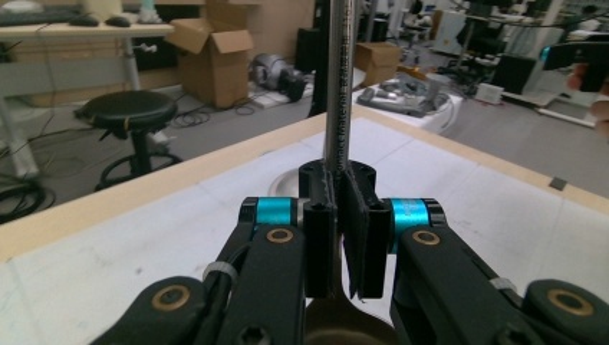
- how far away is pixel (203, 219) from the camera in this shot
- Close to 0.369 metres.
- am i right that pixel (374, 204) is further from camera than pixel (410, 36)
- No
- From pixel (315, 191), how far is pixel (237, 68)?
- Approximately 2.330 metres.
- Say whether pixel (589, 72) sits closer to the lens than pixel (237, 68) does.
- Yes
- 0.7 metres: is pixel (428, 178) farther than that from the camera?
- No
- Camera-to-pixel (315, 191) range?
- Somewhere near 0.087 metres.
